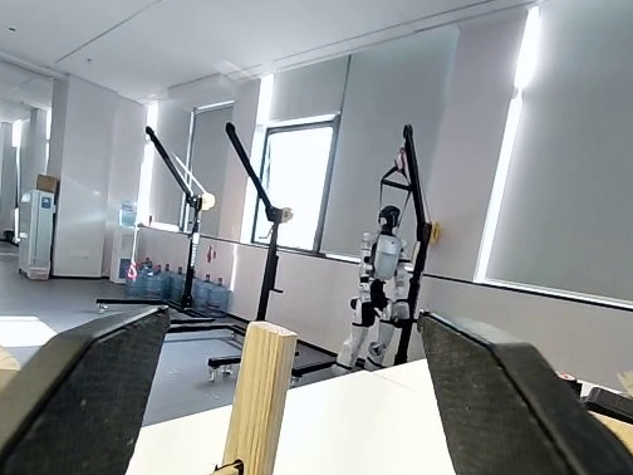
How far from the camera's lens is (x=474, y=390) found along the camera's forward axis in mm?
70

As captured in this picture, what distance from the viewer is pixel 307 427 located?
1.693 ft

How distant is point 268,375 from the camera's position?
0.171 metres

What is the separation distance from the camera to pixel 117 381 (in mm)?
70

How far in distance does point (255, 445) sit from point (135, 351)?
0.383 feet

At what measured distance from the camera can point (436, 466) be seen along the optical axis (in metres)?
0.480

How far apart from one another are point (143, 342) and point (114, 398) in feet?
0.050

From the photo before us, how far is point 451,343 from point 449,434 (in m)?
0.020

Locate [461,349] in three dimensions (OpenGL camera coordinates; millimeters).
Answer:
(29, -23, -76)

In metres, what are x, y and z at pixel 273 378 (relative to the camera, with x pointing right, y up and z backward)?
(-0.020, -0.066, -0.170)

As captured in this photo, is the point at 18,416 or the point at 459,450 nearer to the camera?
the point at 18,416

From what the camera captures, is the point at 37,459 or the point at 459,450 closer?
the point at 37,459

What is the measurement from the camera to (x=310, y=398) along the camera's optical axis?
23.86 inches

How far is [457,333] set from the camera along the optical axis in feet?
0.256

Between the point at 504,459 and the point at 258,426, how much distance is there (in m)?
0.135

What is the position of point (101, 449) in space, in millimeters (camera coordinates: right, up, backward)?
(-39, -38, -63)

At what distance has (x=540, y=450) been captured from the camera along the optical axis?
53 millimetres

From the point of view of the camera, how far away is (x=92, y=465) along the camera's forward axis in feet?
0.198

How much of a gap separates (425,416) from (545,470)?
0.649m
